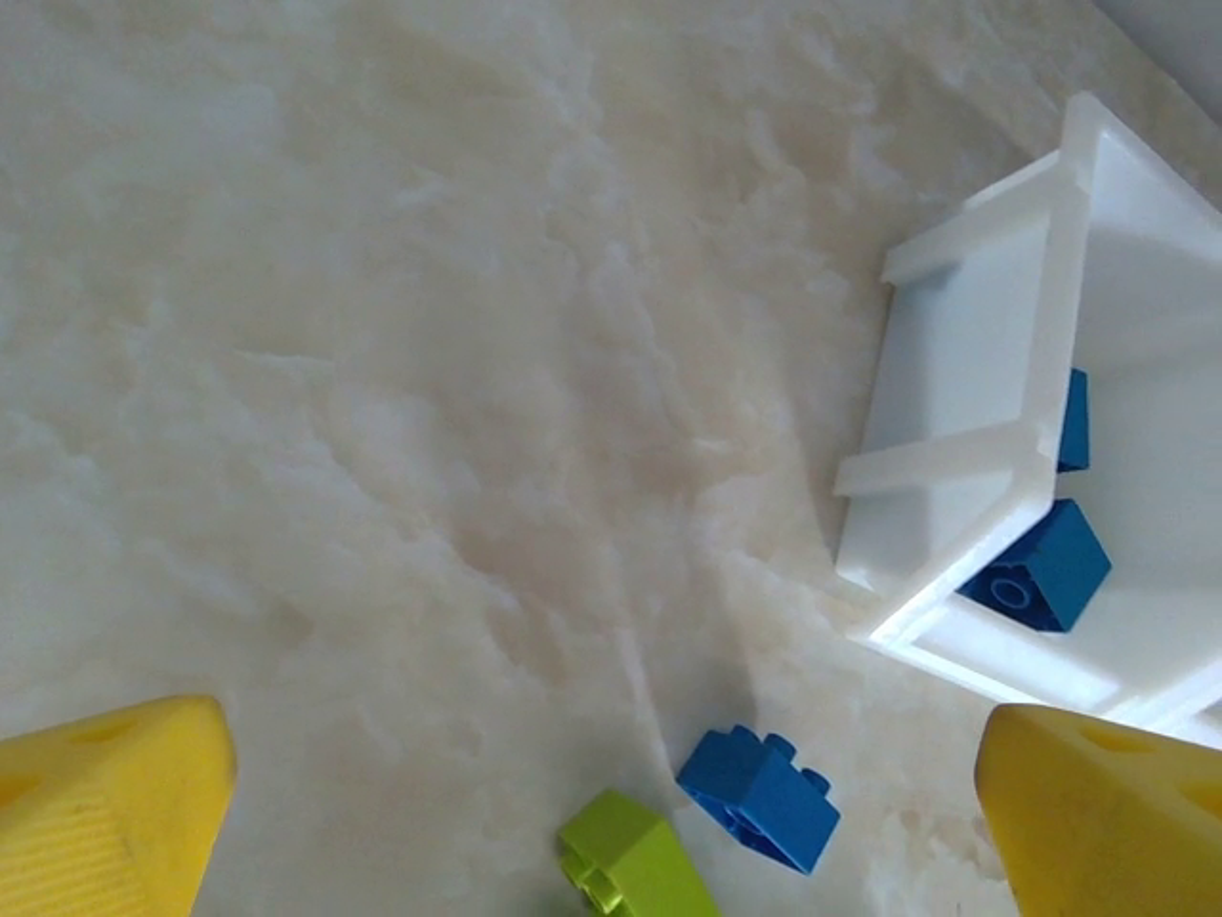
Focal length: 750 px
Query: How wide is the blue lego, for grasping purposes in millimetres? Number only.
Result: 42
